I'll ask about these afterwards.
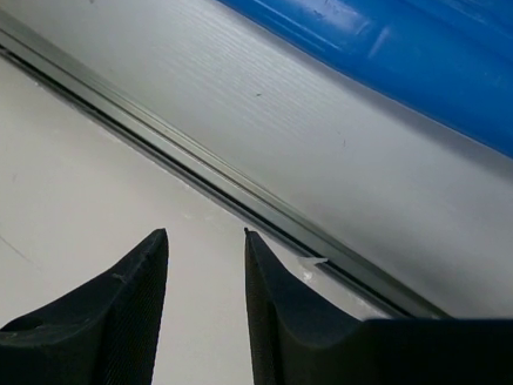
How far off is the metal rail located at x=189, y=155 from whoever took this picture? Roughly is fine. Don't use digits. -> thirty-three centimetres
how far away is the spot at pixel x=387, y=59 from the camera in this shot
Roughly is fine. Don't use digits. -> fifteen centimetres
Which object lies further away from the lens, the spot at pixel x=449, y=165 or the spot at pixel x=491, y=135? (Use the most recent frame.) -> the spot at pixel x=449, y=165
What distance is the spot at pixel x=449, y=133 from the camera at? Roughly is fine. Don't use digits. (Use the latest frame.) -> twenty-nine centimetres
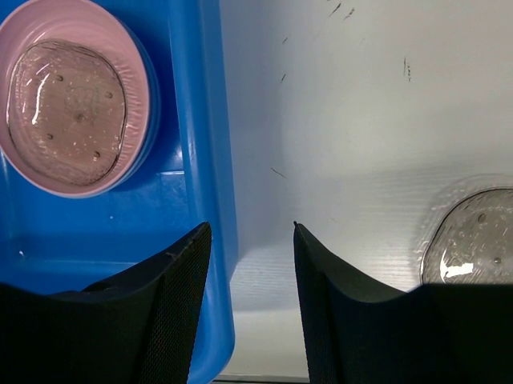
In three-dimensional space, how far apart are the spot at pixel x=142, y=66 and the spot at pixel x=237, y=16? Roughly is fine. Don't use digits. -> eleven centimetres
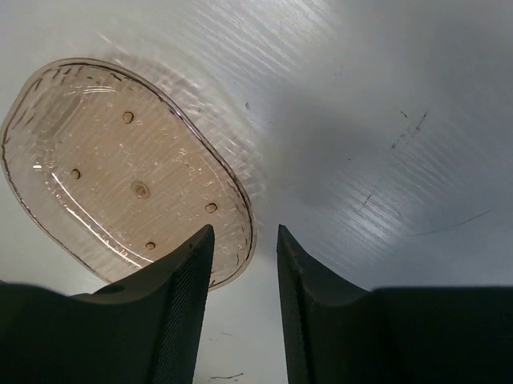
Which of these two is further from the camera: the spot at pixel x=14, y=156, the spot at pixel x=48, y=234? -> the spot at pixel x=48, y=234
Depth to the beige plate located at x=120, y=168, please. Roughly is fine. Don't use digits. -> eighteen centimetres
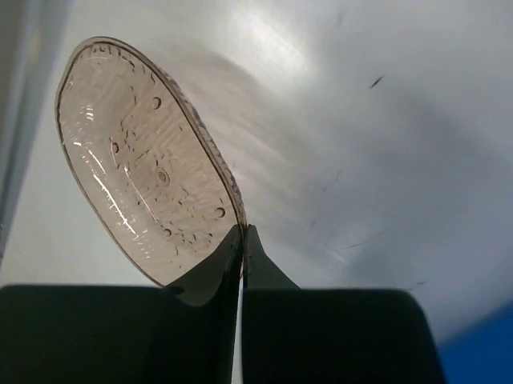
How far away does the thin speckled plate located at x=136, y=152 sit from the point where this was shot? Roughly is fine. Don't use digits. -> sixteen centimetres
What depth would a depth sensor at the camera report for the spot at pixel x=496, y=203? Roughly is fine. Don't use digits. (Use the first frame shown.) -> twenty-nine centimetres
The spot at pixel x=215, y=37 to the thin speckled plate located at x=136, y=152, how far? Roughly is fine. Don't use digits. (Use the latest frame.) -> ten centimetres
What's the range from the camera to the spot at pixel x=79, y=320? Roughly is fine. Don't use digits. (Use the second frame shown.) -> five centimetres
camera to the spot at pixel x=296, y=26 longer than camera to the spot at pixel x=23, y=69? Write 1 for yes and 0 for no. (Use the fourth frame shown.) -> 0
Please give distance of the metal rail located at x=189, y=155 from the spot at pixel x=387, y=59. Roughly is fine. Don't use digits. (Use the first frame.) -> twenty centimetres
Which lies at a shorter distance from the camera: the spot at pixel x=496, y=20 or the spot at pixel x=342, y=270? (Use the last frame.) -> the spot at pixel x=496, y=20
